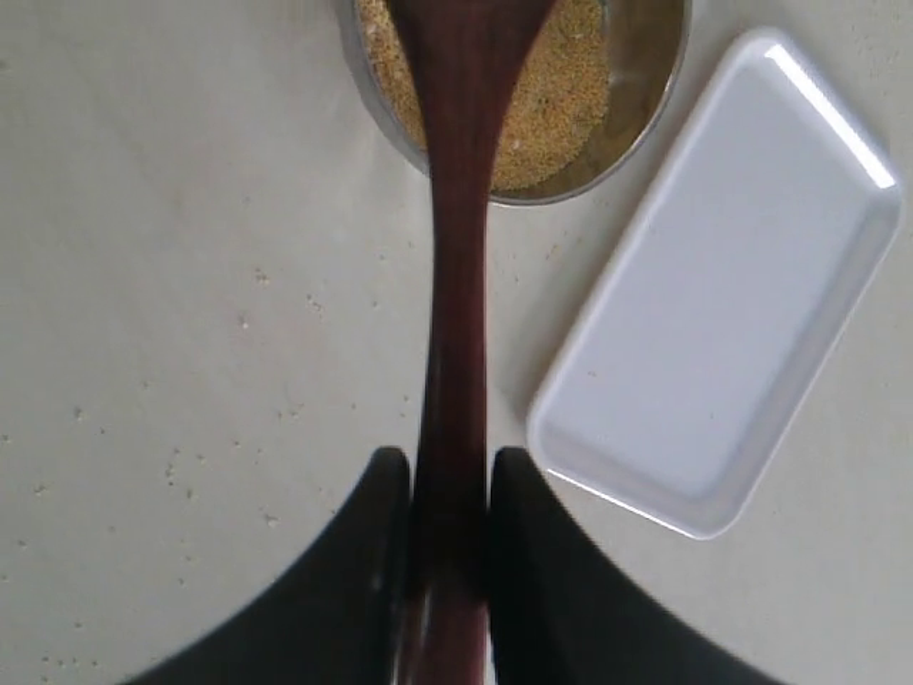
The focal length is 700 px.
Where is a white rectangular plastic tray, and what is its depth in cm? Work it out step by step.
Pixel: (759, 236)
Edges: (612, 500), (837, 96)
Span in pixels = sqrt((837 - 612)^2 + (500 - 96)^2) = 462 px
Physical span: about 26.3 cm
Depth = focal length * physical span / span in pixels = 700 * 26.3 / 462 = 39.8 cm
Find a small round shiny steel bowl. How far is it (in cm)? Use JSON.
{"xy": [648, 29], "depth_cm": 27.9}
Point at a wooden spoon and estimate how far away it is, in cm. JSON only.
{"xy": [467, 46], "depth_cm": 11.5}
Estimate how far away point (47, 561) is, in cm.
28.1
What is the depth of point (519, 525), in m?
0.090
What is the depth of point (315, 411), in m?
0.316
